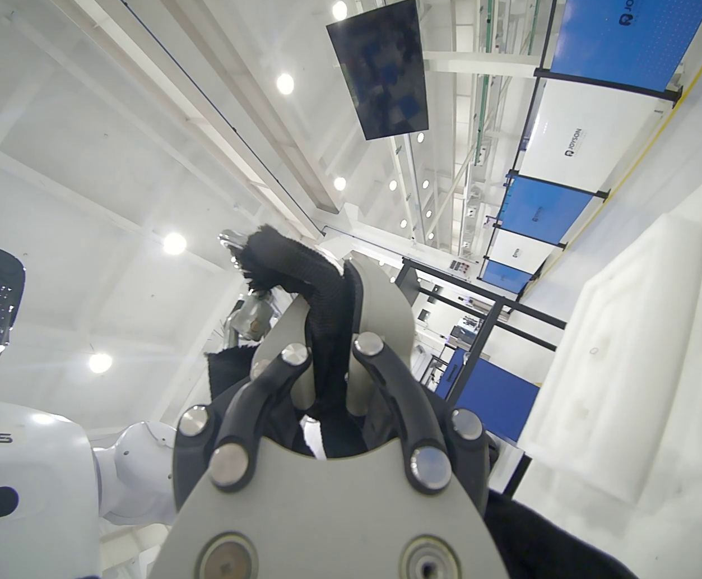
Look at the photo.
Where along the depth axis is the white foam tray @ (612, 355), counting from the camera? Roughly is fine. Answer: ~0.3 m
Where along the depth axis is point (477, 143), counting from the camera? Roughly is fine. Answer: ~5.4 m
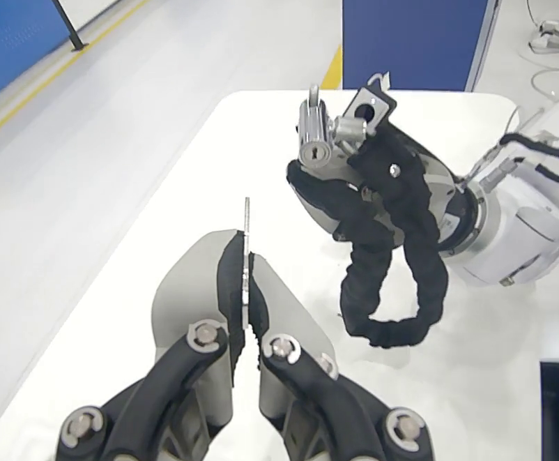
Where along the depth axis is point (265, 213), counting from the camera? Roughly is fine. Answer: ~0.5 m
Where along the depth axis is the silver padlock @ (314, 132), counting from the camera? Roughly is fine. Answer: ~0.2 m
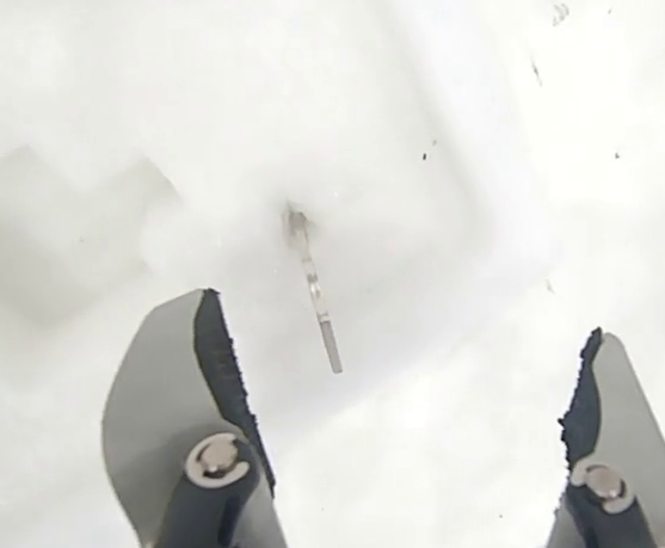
Where along the depth axis is point (350, 295), counting from the camera? Roughly is fine. Answer: ~0.2 m
Where along the depth axis is point (281, 375), counting from the camera? Roughly is fine. Answer: ~0.2 m
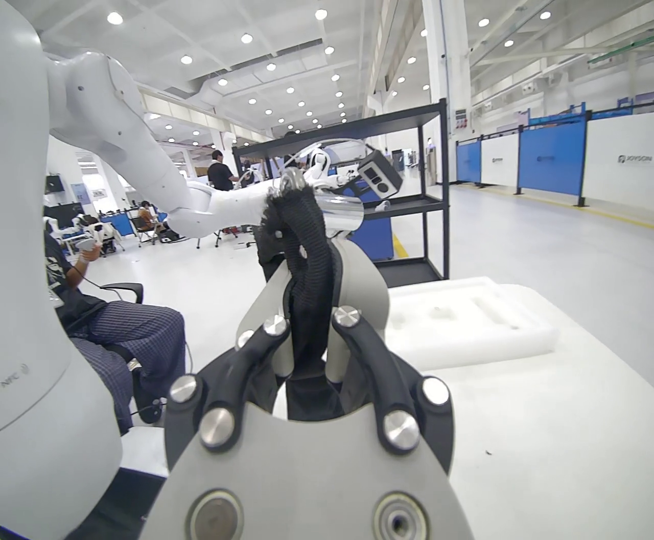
Where along the depth axis is the black shelf rack @ (445, 194), counting from the camera? Roughly is fine. Answer: ~0.9 m
Where along the depth axis is the lock @ (306, 239), counting from the camera? Roughly is fine. Answer: ~0.1 m
